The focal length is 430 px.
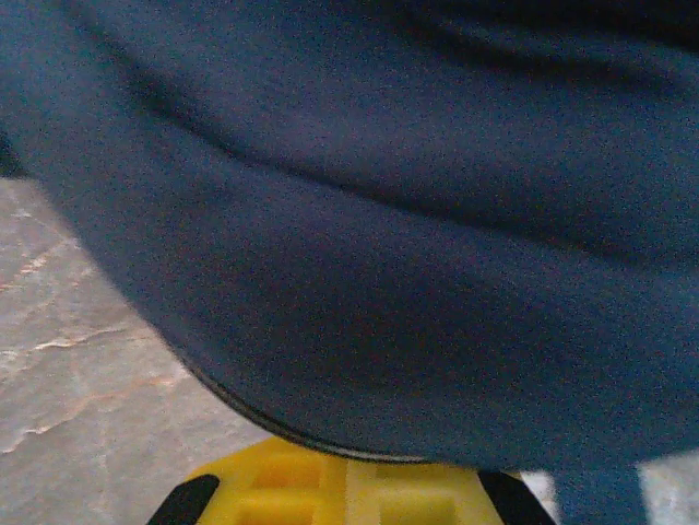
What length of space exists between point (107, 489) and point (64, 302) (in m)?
0.052

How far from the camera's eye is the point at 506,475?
2.44 inches

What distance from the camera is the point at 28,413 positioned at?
11.1 cm

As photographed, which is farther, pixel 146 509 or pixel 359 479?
pixel 146 509

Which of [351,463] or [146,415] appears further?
[146,415]

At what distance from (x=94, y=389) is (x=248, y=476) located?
73mm

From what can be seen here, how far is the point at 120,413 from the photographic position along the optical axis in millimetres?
113

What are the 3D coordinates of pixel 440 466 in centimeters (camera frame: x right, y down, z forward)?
(1.5, 3.1, 6.5)

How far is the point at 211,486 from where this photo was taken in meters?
0.061

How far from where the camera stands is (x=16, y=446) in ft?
0.357

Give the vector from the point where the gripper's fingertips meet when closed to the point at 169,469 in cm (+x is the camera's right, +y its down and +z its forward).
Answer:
(-4.6, 1.8, 1.6)

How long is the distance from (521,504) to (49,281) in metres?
0.130

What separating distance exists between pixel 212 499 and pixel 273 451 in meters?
0.015

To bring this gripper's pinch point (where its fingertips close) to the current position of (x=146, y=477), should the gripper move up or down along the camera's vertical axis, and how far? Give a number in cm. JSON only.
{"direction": "down", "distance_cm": 2.0}

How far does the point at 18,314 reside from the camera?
119 mm

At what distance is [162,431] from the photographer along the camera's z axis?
0.112 metres

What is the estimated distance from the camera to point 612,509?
0.370 ft

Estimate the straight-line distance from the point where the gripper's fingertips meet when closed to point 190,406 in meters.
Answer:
0.048

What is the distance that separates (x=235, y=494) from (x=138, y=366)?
2.82 inches

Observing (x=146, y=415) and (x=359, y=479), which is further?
(x=146, y=415)

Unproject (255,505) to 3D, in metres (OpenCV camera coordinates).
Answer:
(-0.012, 0.033, 0.058)

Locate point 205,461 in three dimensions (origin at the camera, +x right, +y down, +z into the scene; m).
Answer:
(-0.036, 0.051, 0.111)

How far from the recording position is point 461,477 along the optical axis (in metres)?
0.061

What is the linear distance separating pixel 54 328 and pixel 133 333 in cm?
2.2

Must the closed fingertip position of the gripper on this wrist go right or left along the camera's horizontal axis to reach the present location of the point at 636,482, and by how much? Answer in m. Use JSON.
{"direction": "right", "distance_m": 0.078}
